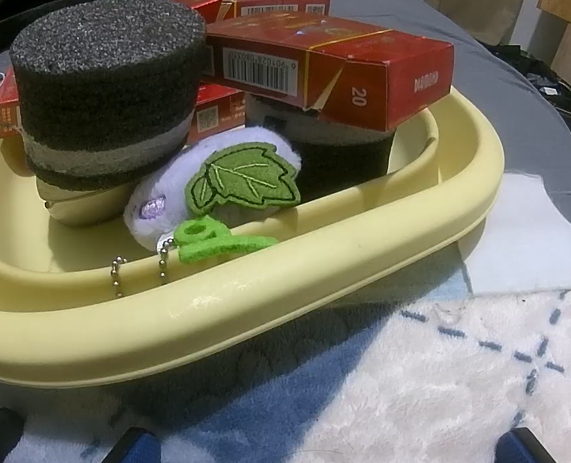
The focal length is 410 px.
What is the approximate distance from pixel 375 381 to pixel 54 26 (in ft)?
0.552

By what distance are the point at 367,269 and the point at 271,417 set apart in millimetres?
52

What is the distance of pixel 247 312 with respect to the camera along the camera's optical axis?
0.103 metres

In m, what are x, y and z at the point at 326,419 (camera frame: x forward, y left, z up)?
(0.110, -0.012, -0.055)

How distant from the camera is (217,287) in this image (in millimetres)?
104

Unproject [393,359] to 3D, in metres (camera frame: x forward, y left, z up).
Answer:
(0.124, -0.035, -0.041)

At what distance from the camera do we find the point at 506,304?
0.138 metres

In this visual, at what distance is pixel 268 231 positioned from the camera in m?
0.127

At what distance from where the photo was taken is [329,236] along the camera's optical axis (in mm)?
119

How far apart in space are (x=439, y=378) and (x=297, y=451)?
5.2 cm

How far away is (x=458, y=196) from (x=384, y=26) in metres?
0.336

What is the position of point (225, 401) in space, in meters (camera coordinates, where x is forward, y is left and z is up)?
(0.115, 0.019, -0.051)

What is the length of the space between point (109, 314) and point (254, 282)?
0.039 m

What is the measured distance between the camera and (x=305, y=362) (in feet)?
0.408

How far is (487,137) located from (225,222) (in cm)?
12.1

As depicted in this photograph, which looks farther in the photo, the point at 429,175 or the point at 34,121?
the point at 429,175

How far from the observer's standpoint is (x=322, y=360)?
12.5 centimetres

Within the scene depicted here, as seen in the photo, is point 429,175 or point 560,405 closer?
point 560,405

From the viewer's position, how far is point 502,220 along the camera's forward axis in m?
0.174

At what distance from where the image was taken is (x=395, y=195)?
0.491 ft

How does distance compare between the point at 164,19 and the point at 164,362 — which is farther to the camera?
the point at 164,19
